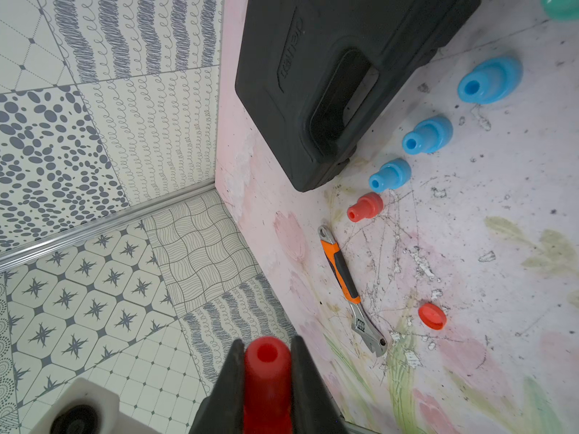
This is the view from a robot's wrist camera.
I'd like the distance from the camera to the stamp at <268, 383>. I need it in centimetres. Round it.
approximately 7 centimetres
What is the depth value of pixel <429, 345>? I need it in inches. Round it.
approximately 12 inches
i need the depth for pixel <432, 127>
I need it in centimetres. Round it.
approximately 21 centimetres
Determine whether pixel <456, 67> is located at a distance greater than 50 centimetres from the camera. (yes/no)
no
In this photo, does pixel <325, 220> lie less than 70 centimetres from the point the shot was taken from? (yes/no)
yes
